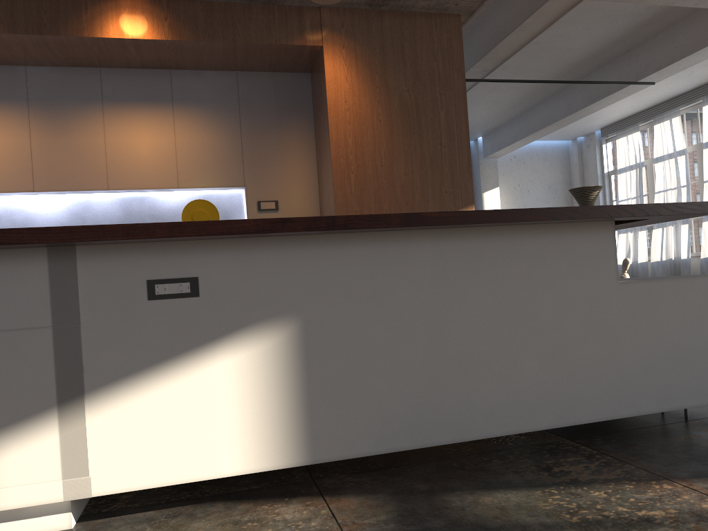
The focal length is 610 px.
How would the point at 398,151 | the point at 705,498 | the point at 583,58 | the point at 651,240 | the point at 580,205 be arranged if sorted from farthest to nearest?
the point at 651,240 → the point at 580,205 → the point at 583,58 → the point at 398,151 → the point at 705,498

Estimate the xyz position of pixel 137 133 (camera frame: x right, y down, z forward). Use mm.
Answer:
(-1791, -1070, 4514)

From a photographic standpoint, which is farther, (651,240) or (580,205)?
(651,240)

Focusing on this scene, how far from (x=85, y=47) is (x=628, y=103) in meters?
10.9

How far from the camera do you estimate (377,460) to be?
8.21 ft

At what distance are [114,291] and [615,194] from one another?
14.1 meters

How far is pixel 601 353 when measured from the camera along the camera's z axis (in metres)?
2.47

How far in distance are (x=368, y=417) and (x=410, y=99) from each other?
295 centimetres

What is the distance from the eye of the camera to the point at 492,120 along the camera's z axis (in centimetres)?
1284

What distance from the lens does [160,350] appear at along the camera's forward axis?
2016 millimetres

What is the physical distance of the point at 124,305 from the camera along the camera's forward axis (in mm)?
1990

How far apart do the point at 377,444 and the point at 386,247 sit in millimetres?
715

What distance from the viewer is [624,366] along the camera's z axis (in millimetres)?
2494

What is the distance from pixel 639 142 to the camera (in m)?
13.2

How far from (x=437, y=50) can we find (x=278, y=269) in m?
3.06

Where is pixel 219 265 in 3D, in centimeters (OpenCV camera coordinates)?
(-54, -5, 207)

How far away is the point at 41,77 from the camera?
14.3 feet

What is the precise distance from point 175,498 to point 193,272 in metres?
0.84

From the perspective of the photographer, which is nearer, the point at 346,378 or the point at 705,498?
the point at 705,498

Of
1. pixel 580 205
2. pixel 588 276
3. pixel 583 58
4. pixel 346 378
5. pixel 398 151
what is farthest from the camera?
pixel 580 205

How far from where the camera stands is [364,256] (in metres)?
2.21

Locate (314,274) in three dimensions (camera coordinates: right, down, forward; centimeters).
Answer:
(-23, -2, 216)
